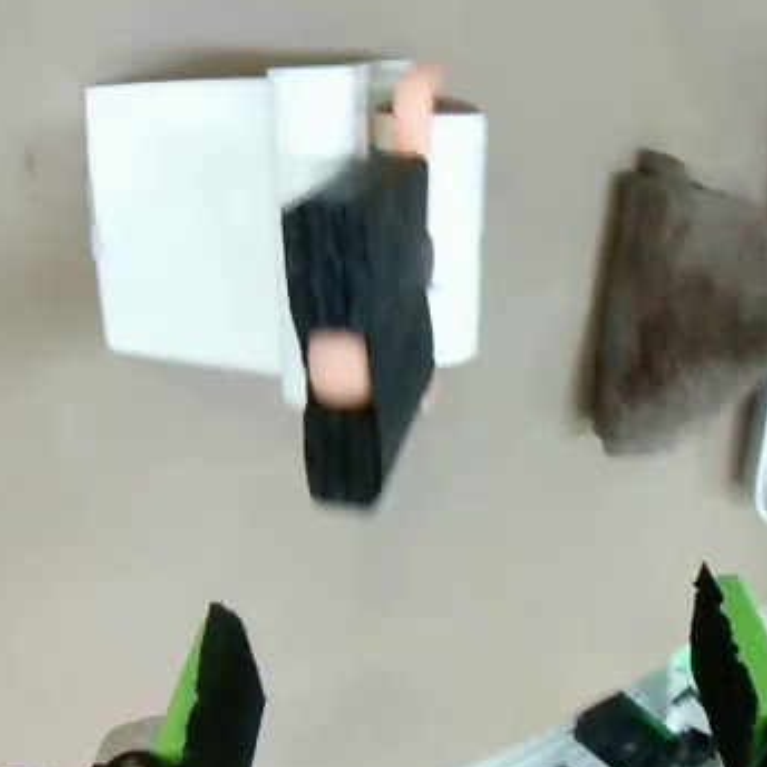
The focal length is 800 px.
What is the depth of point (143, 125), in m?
0.253
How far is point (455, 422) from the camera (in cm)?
41.7
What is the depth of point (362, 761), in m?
0.471
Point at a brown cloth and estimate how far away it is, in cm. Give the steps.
Position in the image: (698, 284)
Edges: (685, 433), (707, 191)
Size in the image = √((707 − 685)² + (433 − 191)²) = 243 px
True size ≈ 14.4 cm
Distance = focal length × true size ÷ size in the image = 800 × 14.4 ÷ 243 = 47.4 cm
